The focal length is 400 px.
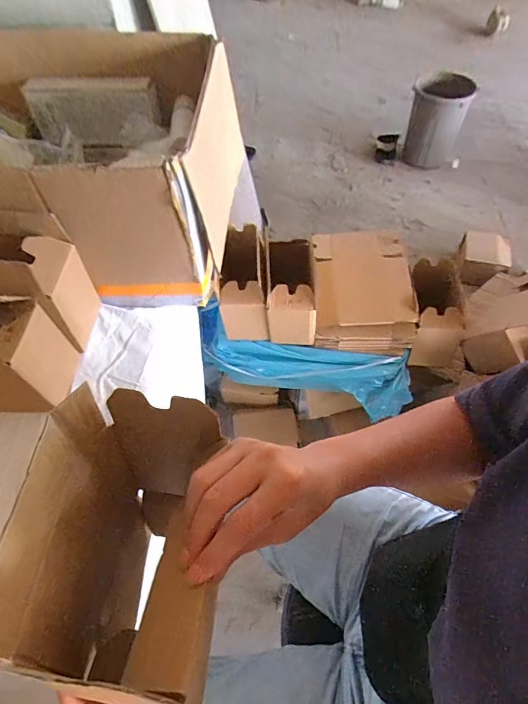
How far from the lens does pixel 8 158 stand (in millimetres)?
567

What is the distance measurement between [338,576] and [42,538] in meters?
0.398

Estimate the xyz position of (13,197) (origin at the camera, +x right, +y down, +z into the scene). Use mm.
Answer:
(-286, -167, 490)

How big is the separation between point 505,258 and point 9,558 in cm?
178.2

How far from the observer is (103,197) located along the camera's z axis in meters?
0.496

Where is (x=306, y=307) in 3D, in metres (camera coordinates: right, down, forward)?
(0.083, -0.075, 0.800)

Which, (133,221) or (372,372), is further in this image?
(372,372)

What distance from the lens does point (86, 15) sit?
2.830ft

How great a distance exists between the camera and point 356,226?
1.863 metres

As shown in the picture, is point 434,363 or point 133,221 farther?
point 434,363

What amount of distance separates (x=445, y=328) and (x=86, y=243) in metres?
0.693

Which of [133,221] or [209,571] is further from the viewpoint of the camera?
[133,221]

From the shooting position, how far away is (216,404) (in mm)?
1244

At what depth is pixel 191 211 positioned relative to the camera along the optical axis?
529 mm

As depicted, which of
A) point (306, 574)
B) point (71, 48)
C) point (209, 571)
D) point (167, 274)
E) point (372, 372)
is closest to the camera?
point (209, 571)

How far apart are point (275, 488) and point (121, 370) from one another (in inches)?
16.13

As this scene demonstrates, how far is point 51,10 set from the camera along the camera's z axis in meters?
0.857

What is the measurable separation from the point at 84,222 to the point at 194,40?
0.322 meters

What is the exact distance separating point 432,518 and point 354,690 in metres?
0.231

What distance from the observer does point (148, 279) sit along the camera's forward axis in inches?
23.57

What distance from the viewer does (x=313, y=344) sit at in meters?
0.875

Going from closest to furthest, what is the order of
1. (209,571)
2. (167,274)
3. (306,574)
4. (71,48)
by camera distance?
(209,571) < (306,574) < (167,274) < (71,48)

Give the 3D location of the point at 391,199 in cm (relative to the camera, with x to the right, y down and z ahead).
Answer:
(56.2, -63.9, 192.0)
